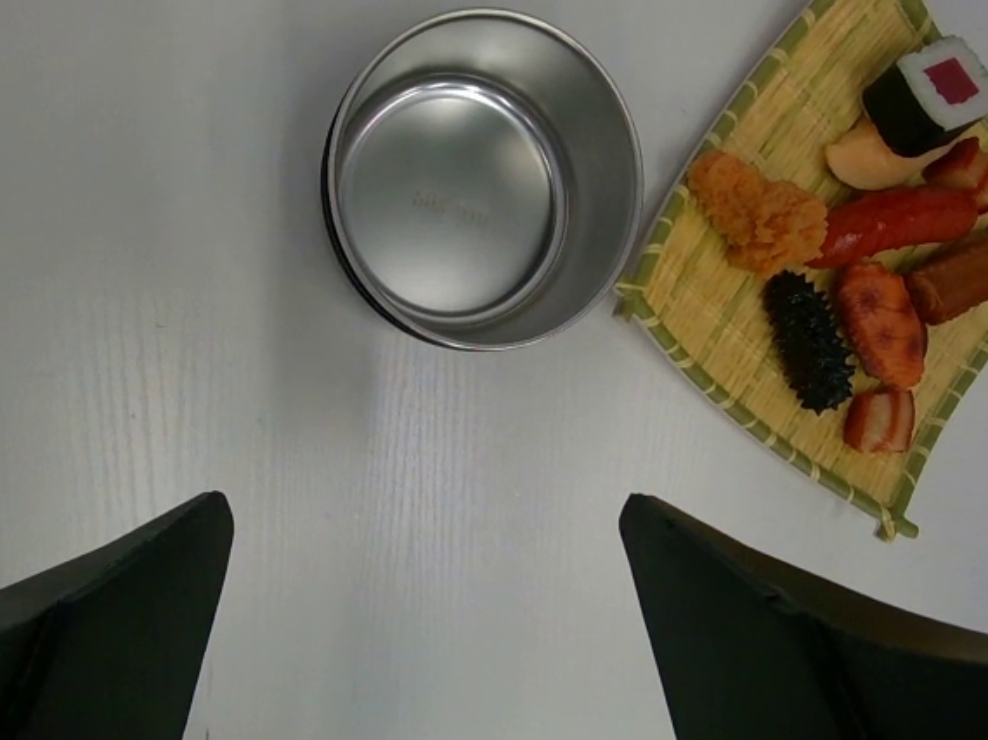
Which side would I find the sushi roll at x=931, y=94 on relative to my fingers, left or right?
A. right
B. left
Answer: A
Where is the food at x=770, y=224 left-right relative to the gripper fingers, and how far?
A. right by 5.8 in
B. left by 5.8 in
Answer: A
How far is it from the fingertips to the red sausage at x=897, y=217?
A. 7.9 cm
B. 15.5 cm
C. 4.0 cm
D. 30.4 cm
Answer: D
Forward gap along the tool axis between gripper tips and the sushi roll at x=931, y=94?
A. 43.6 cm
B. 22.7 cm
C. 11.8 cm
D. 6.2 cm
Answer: B
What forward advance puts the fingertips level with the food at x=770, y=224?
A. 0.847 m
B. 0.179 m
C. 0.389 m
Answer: B
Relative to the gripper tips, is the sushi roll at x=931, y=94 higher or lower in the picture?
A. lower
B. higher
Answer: B
